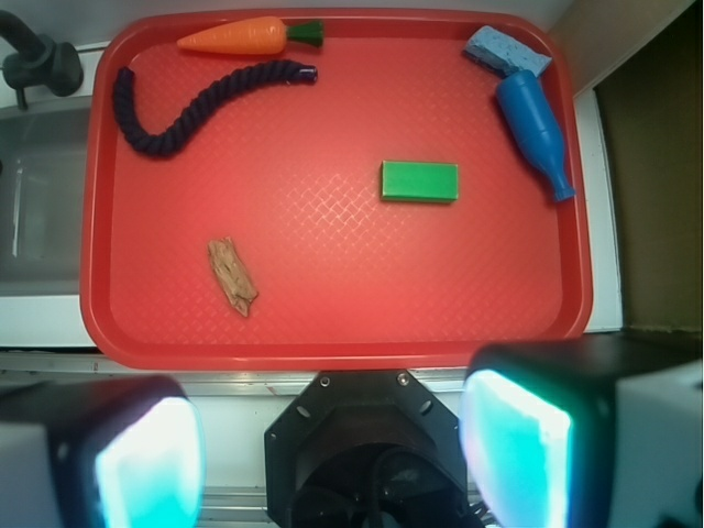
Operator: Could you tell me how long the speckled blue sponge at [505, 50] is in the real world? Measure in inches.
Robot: ~2.6 in
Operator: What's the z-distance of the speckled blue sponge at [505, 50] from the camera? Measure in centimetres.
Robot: ~29.5 cm
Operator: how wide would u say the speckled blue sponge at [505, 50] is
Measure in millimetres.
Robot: ~29 mm
